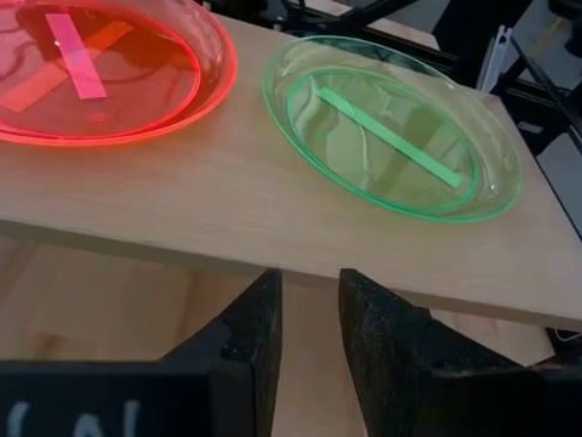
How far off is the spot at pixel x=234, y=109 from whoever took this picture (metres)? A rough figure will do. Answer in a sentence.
Seen from the camera, the spot at pixel x=234, y=109 lies at a depth of 0.20 metres.

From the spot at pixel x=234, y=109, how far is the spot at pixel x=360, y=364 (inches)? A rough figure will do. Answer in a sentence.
The spot at pixel x=234, y=109 and the spot at pixel x=360, y=364 sit about 6 inches from each other.

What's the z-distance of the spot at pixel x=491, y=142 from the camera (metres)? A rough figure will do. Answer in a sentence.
The camera is separated from the spot at pixel x=491, y=142 by 0.26 metres.

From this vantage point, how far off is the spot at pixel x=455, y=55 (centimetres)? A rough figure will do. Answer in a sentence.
The spot at pixel x=455, y=55 is at a depth of 70 centimetres.

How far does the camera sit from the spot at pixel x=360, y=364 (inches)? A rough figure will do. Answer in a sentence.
The spot at pixel x=360, y=364 is at a depth of 3 inches.

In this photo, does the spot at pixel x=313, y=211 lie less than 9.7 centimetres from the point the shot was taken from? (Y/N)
N.

